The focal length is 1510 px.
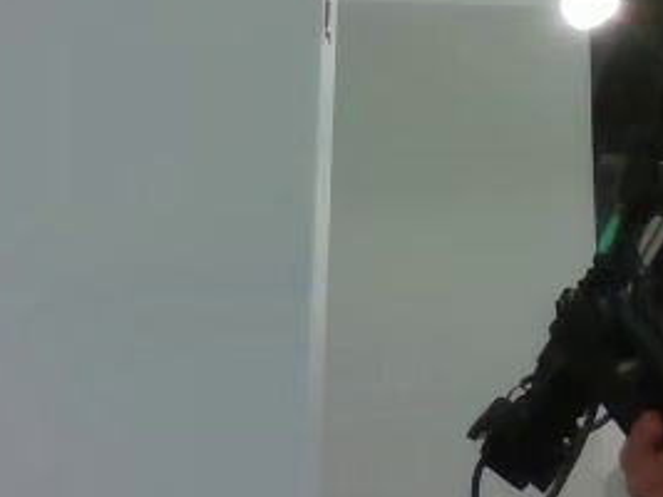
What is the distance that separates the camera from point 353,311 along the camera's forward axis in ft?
5.79

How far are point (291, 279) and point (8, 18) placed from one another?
239 millimetres

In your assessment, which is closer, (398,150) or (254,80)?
(254,80)

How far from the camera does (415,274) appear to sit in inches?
70.02

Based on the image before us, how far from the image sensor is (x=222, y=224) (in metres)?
0.86

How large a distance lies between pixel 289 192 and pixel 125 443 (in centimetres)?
16.9

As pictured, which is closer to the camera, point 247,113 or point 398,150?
point 247,113

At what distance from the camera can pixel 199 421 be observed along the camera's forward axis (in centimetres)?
82.7

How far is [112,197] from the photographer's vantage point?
86.6cm

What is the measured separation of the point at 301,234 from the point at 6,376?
7.17 inches

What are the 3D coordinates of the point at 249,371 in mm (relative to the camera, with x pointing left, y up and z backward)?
(45, -68, -836)

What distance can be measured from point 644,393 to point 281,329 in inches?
9.96

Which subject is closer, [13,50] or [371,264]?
[13,50]

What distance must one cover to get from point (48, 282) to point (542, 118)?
1.10 metres

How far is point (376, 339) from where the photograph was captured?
1751mm

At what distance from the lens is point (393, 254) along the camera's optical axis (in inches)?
70.42

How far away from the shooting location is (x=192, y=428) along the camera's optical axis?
826mm

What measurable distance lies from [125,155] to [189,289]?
91 mm

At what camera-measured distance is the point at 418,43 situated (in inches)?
74.52

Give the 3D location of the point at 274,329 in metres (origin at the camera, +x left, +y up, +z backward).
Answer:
(0.032, -0.045, -0.843)

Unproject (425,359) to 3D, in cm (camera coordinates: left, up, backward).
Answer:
(-10.7, -12.6, -174.1)
